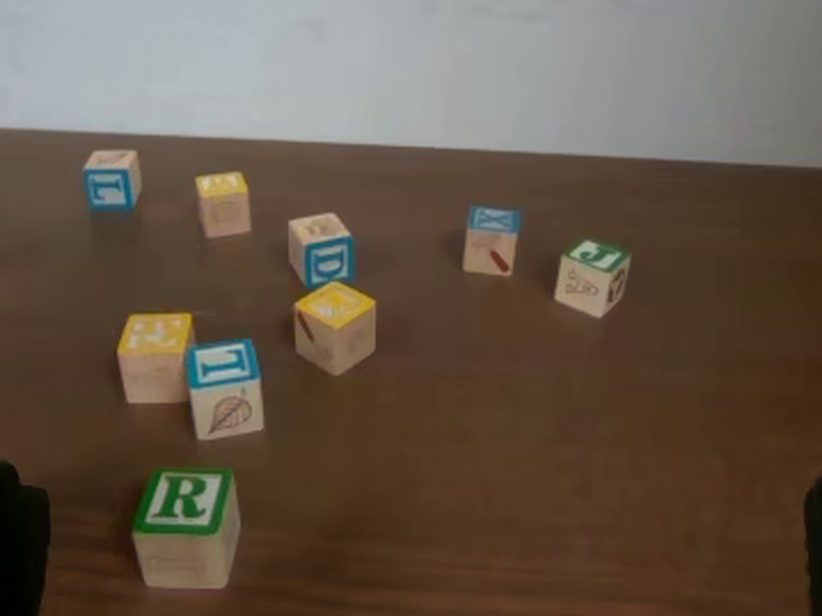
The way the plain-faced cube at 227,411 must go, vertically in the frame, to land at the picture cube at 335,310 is up.
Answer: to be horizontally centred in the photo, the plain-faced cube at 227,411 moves right.
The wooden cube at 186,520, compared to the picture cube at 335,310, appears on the left side in the image.
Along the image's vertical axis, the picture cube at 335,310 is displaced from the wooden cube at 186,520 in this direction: up.
